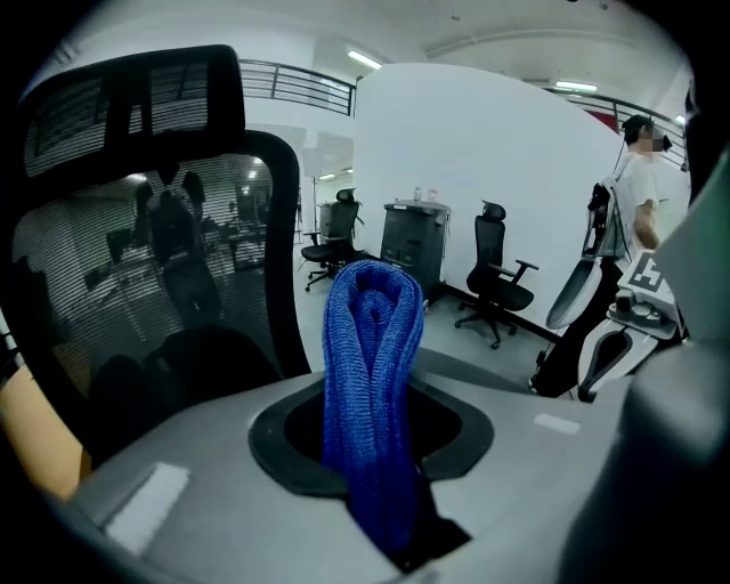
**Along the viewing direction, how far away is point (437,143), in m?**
1.627 m

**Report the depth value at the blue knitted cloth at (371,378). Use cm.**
8.1 cm

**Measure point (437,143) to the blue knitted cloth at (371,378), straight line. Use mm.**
2496 mm

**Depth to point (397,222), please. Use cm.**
155.4 cm

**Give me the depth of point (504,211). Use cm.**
129.5 cm

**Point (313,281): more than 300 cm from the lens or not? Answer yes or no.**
no

